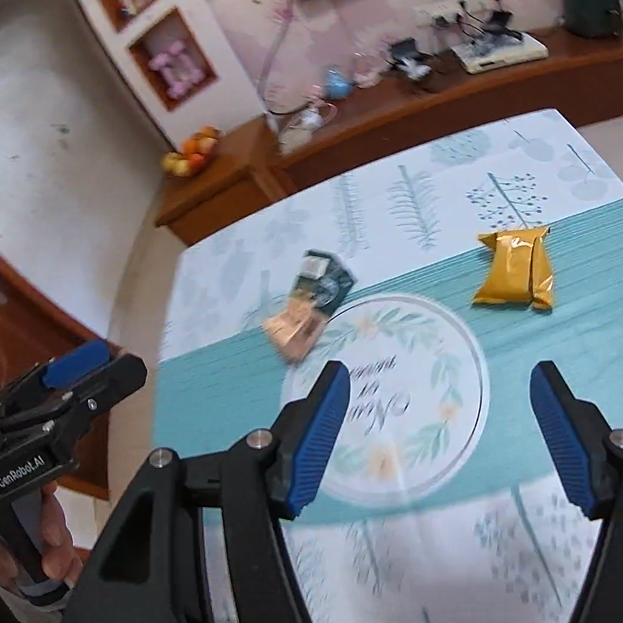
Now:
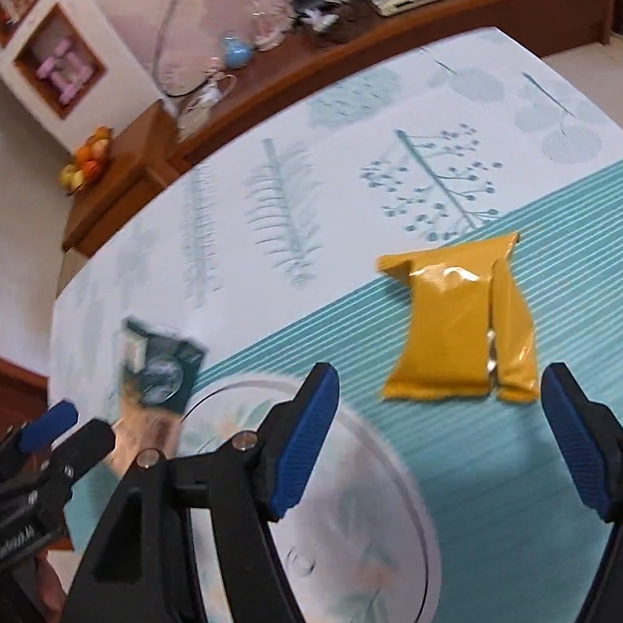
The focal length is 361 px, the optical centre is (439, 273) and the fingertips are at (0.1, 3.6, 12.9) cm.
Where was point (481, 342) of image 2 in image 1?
[526, 274]
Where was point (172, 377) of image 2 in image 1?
[331, 291]
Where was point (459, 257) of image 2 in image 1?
[518, 234]
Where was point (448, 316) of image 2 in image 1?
[511, 259]
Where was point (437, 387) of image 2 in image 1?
[501, 298]
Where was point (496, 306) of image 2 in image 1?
[534, 259]
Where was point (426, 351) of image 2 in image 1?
[498, 278]
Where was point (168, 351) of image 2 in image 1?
[335, 273]
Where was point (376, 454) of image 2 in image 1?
[462, 334]
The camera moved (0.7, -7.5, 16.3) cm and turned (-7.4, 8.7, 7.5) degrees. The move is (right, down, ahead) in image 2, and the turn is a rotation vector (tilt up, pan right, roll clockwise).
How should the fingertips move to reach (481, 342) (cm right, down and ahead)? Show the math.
In image 1: (526, 274)
Lens distortion: small
Corrected for the turn = (526, 274) rotated by (7.4, -8.7, -7.5) degrees = (467, 220)
Shift in y = 220 - 342 = -122 px
Pixels from centre = 220 - 273 = -53 px
Depth = (focal length * move down - pixels from centre * move ahead) / shift = (361 * (-7.5) - (-53) * 16.3) / (-122) = (-2707.5 - (-863.9)) / (-122) = -1843.6 / (-122) = 15.1 cm
Right of the camera = (x - centre x) * depth / focal length = (481 - 439) * 15.1 / 361 = 1.8 cm
Down from the camera = (y - centre y) * depth / focal length = (342 - 273) * 15.1 / 361 = 2.9 cm
From the fingertips = (right, down, depth) - fingertips = (1.8, 2.9, 15.1) - (0.1, 3.6, 12.9) = (1.7, -0.7, 2.2) cm
Between the fingers? no
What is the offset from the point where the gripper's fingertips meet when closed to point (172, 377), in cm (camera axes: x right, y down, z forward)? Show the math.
In image 1: (331, 291)
Lens distortion: too large to triangulate
Depth by eye: about 17.4 cm
Right of the camera: about -16.8 cm
Down from the camera: about 6.5 cm
From the fingertips = (right, down, depth) - fingertips = (-16.8, 6.5, 17.4) - (0.1, 3.6, 12.9) = (-16.9, 2.9, 4.5) cm
Between the fingers? no
